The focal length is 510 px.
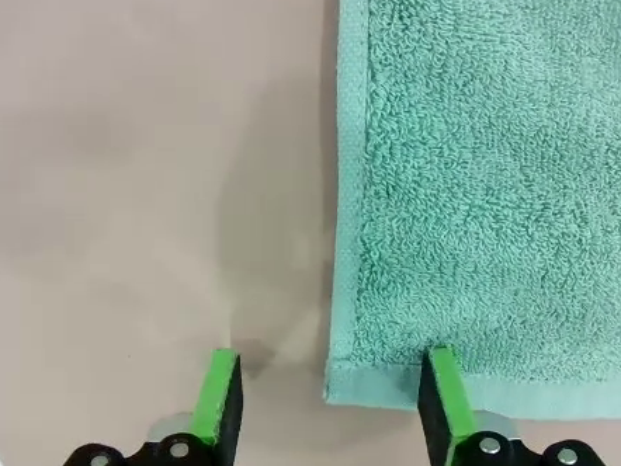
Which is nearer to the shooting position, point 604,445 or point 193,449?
point 193,449

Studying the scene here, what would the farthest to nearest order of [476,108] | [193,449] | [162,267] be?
[162,267] > [476,108] > [193,449]

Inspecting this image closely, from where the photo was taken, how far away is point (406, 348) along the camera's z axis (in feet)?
0.49

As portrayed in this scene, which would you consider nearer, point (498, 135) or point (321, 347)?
point (498, 135)

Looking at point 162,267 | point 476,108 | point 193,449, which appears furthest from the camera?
point 162,267

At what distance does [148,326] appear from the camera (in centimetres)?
15.6

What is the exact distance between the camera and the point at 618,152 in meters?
0.12

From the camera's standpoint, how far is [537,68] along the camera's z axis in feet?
0.39

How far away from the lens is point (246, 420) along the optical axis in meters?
0.17

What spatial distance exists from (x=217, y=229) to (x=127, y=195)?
0.03 metres

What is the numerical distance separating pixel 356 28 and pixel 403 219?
0.170 feet

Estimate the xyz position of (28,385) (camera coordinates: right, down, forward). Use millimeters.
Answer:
(-110, 59, 172)

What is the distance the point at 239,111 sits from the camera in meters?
0.13

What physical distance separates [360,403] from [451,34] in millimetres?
113

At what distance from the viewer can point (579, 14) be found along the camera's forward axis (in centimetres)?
11.4

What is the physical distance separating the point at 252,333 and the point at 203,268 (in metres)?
0.03

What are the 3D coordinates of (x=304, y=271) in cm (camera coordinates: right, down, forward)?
(-0.2, 1.1, 14.5)

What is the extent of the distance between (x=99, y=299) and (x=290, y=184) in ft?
0.24

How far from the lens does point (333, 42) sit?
124mm

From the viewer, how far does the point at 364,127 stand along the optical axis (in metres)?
0.13

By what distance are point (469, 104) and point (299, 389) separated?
0.10 metres

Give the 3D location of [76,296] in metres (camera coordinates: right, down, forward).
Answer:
(-0.077, 0.021, 0.156)
